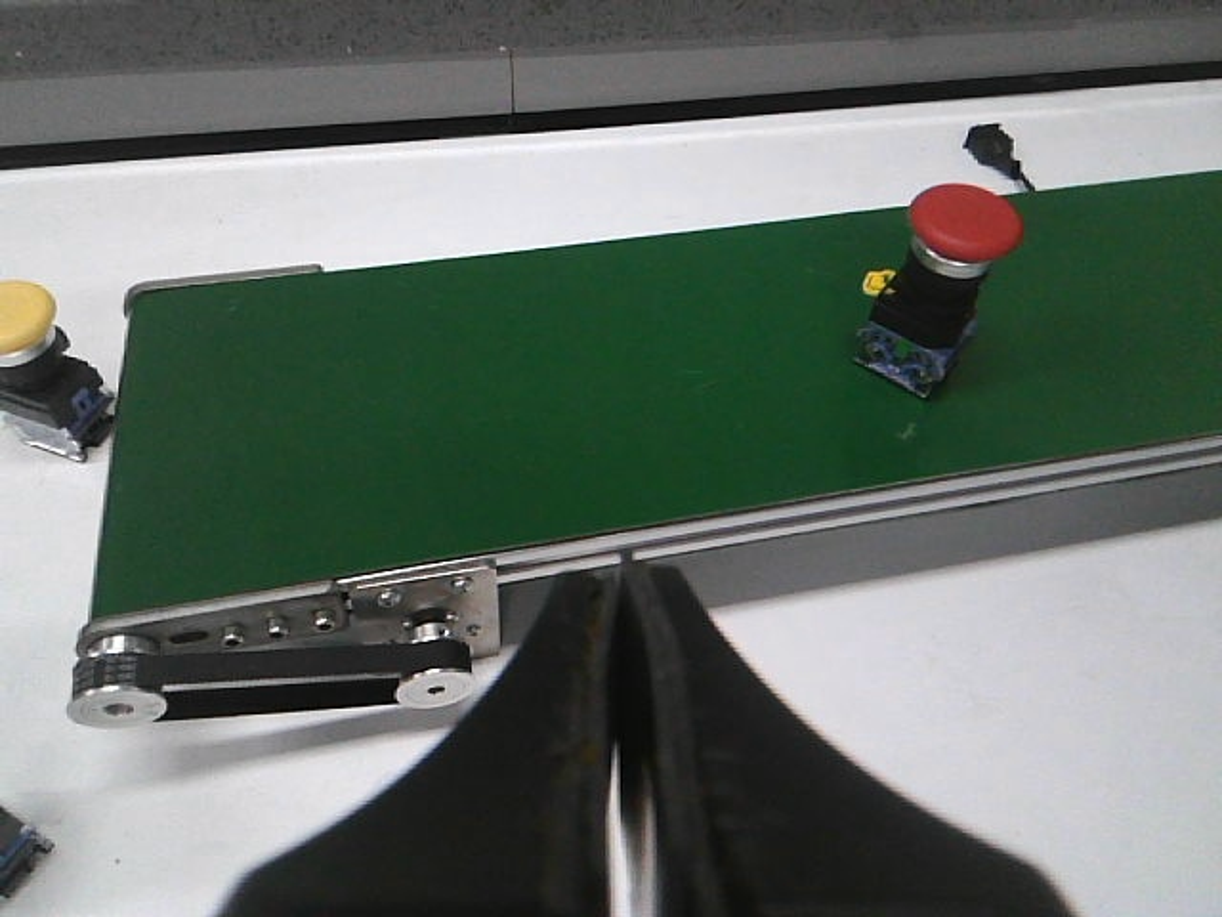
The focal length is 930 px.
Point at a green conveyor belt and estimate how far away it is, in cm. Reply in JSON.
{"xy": [350, 421], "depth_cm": 35.2}
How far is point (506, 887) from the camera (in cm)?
5.8
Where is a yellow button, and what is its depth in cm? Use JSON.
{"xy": [27, 306], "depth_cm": 37.5}
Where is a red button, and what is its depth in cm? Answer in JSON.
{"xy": [965, 220], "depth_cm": 31.7}
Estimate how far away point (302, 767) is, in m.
0.341
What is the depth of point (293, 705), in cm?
31.7
